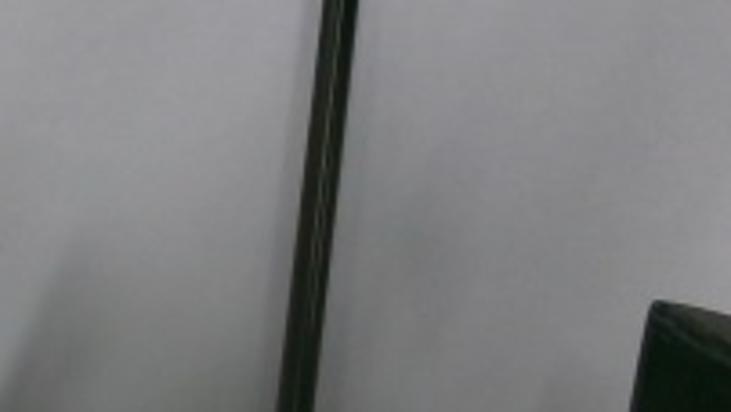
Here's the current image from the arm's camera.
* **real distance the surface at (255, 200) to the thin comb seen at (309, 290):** 0.7 inches
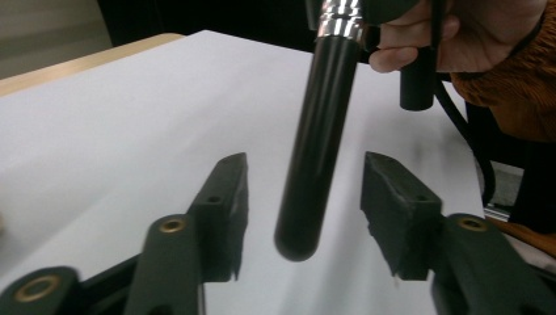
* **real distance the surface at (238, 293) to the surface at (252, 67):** 14.3 inches
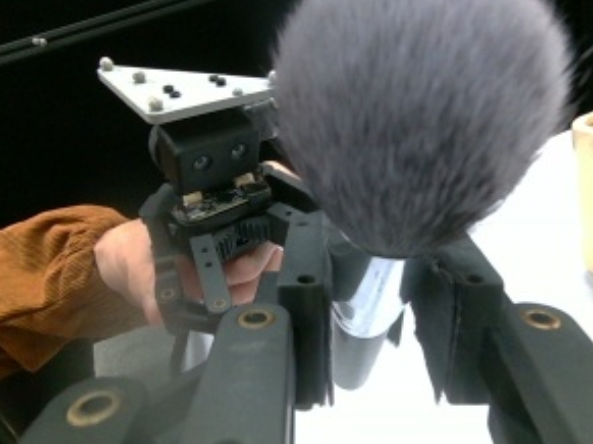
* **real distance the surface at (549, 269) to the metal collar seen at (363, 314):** 10.9 inches
